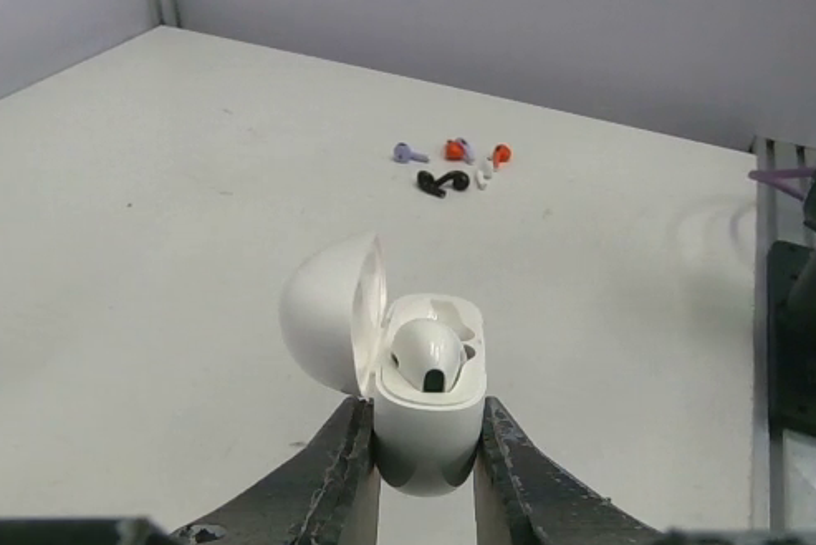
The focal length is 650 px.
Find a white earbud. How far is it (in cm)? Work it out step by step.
Pixel: (429, 353)
Edge pixels: (394, 339), (459, 371)
Span in pixels = √((459 − 394)² + (371 − 339)²) = 72 px
True span ≈ 1.4 cm
Distance = focal length × true span ÷ span in pixels = 650 × 1.4 ÷ 72 = 12.6 cm
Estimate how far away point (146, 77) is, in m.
0.68
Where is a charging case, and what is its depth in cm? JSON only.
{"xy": [340, 323], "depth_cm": 11.5}
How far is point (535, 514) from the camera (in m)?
0.08
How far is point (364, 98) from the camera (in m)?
0.67
